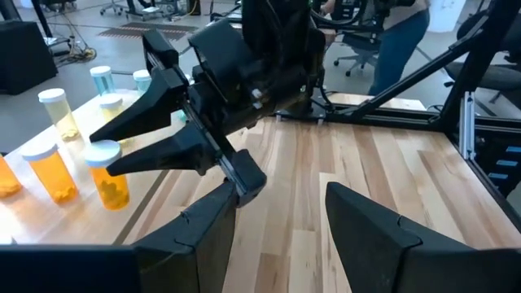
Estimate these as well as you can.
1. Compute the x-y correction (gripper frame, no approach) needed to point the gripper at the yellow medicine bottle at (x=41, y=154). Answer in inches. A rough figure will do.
It's 8 in left and 1 in down.
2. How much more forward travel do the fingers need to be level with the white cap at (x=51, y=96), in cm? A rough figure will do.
Looks like 21 cm.
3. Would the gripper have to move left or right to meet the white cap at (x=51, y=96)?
Going by the photo, left.
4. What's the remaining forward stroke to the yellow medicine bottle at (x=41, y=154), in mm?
110 mm or so.
